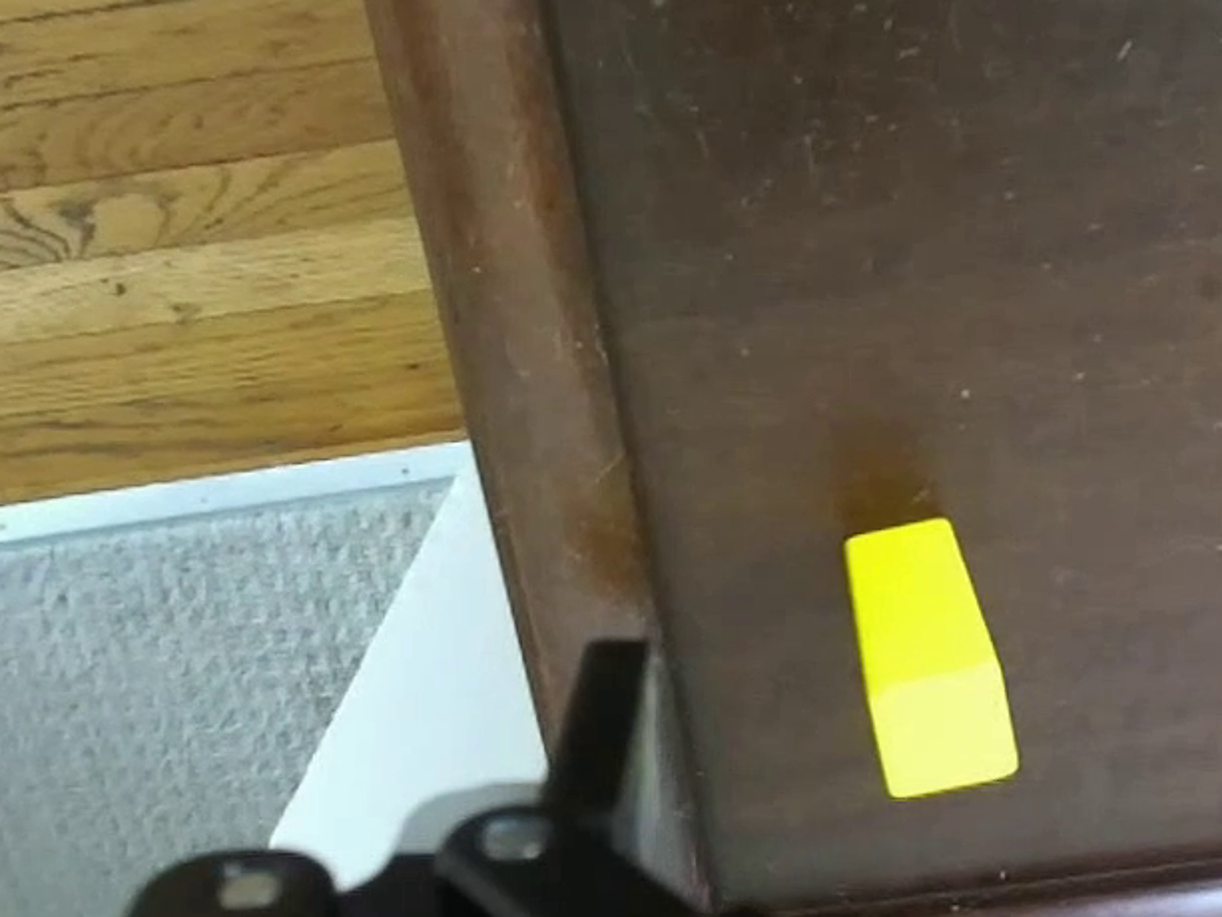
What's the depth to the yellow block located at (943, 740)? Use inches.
12.0 in from the camera.

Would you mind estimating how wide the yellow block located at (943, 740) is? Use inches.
roughly 1.1 in

